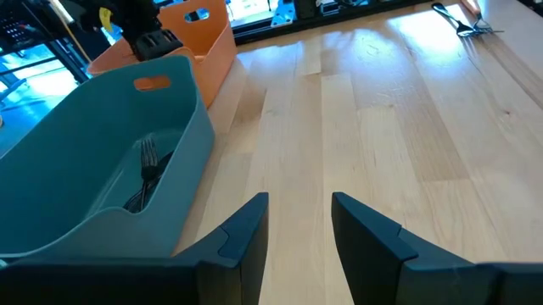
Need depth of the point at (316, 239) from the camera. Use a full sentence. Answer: The point at (316, 239) is at a depth of 10.3 in.
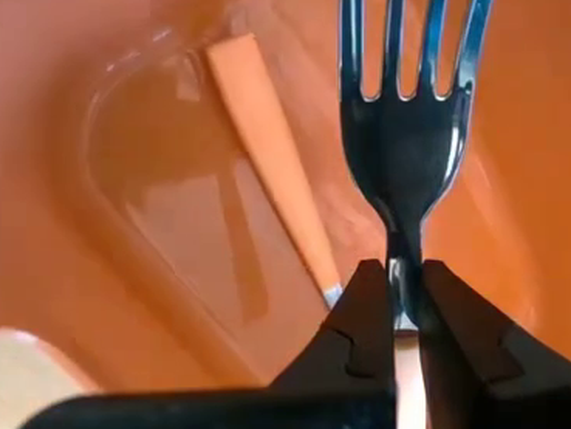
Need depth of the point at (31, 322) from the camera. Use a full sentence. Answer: The point at (31, 322) is at a depth of 7.6 in.
